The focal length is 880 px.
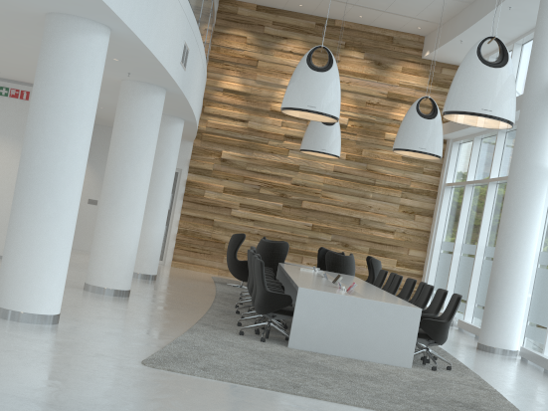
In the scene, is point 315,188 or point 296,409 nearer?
point 296,409

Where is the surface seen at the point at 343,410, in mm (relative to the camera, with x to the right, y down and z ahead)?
(572, 1684, 7178)

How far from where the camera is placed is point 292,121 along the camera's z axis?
71.5ft

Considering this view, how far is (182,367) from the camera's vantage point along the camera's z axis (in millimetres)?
7781

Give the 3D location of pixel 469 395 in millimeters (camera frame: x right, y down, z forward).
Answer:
(2048, 1986, 9086)

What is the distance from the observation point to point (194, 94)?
14.9m

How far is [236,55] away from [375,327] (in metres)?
12.7

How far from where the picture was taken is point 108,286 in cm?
1271

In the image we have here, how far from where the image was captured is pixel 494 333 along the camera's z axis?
46.7 feet

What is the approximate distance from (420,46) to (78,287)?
472 inches

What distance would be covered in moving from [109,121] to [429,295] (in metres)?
10.5

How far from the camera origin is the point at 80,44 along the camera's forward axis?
8944 mm

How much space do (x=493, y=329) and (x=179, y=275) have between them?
7600 mm

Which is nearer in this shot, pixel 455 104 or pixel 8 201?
pixel 455 104

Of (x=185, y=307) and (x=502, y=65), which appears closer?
(x=502, y=65)

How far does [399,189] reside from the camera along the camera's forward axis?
2171 centimetres

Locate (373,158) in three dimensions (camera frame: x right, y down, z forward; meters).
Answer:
(2.45, -1.15, 21.71)

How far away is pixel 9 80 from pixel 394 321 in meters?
8.76

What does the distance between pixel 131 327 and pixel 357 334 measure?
264 centimetres

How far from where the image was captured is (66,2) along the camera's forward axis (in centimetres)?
839

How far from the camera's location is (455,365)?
37.8ft

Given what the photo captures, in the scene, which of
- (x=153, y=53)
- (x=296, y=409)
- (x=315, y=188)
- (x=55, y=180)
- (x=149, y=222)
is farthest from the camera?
(x=315, y=188)

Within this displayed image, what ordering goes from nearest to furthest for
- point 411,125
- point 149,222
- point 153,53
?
point 153,53 < point 411,125 < point 149,222
